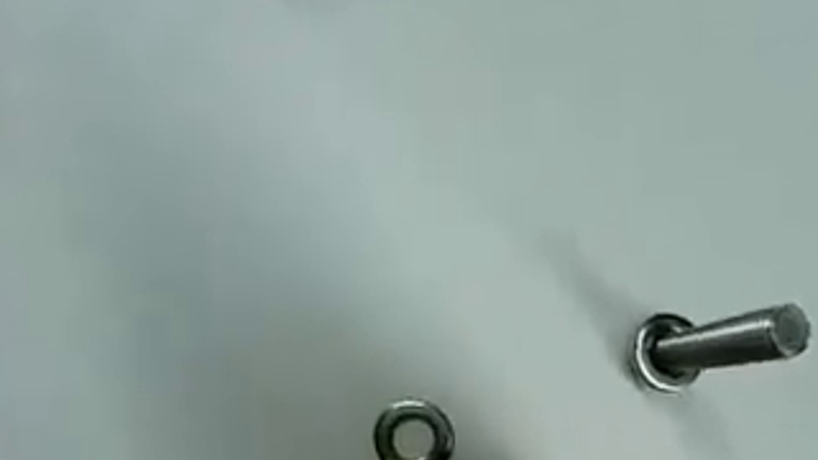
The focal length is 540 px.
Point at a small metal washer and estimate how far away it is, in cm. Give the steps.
Position in the image: (425, 415)
Edges: (374, 439), (453, 439)
Size in pixels = 453 - 374 = 79 px
Actual size ≈ 2.0 cm
Distance from the camera = focal length * actual size / size in pixels = 540 * 2.0 / 79 = 13.7 cm
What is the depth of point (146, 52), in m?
0.154
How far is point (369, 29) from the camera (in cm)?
15.5
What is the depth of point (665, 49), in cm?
15.7
